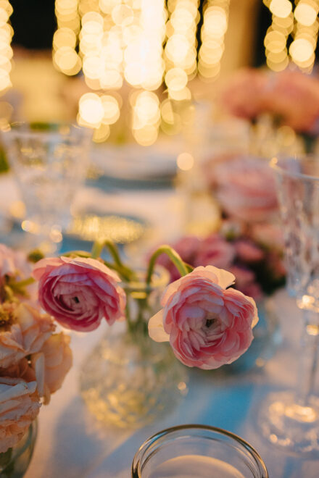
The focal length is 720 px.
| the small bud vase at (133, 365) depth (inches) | 22 |
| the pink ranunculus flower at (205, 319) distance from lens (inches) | 16 |
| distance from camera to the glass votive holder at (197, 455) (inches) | 18 |
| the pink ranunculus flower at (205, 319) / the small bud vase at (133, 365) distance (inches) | 7 |
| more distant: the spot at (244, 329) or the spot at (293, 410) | spot at (293, 410) |
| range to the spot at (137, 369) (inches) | 22 |
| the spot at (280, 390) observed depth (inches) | 24 |
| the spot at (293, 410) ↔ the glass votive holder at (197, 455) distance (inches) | 6 |
